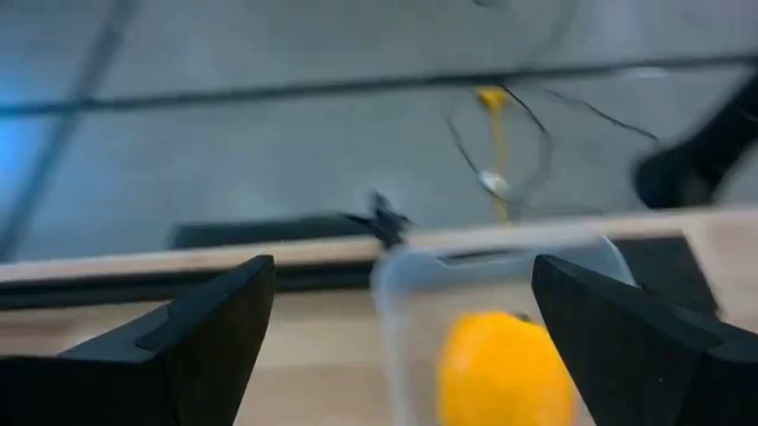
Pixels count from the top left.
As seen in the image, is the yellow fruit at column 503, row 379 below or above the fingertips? In the image, the yellow fruit at column 503, row 379 is below the fingertips.
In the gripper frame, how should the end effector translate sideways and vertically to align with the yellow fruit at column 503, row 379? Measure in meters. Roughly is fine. Move the gripper 0.06 m to the right and 0.10 m down.
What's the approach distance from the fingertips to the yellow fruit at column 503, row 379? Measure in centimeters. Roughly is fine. Around 6 cm to go.
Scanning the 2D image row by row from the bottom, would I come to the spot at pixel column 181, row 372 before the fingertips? Yes.
